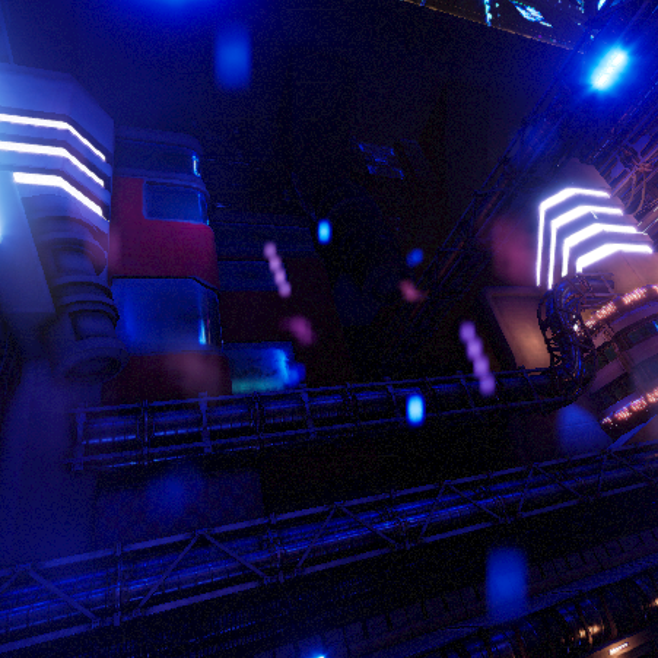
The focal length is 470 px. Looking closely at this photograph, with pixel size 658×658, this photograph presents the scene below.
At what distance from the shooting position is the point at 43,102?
97.1 feet

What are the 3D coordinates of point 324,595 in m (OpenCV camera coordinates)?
(-0.08, 10.52, 19.15)

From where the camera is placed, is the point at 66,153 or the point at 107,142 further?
the point at 107,142

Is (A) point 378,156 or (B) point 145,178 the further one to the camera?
(A) point 378,156

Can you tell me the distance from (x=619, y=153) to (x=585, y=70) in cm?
3969

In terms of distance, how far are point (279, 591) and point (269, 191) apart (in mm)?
55493

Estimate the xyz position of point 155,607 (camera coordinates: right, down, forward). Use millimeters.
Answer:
(-5316, 8600, 15436)

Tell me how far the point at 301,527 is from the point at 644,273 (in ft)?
122

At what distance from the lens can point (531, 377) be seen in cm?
3028

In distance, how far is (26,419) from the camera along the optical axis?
1948 cm

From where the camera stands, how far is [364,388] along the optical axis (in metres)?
27.0

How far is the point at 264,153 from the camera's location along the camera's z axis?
213 ft

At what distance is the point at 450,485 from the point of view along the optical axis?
20127 mm

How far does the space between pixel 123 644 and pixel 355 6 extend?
239ft

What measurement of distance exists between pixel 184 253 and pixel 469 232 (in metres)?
18.1

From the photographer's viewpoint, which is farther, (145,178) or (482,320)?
(482,320)

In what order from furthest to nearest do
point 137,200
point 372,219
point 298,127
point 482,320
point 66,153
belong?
point 298,127, point 372,219, point 482,320, point 137,200, point 66,153

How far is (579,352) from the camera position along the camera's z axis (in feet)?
109

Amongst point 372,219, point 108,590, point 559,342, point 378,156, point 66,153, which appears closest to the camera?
point 108,590

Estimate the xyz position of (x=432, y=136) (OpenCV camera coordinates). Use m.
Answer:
(17.29, -32.02, 74.47)

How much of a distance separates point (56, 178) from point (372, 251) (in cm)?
2831

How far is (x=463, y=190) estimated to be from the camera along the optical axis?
72.2 meters

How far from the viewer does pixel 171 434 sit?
22.4 metres
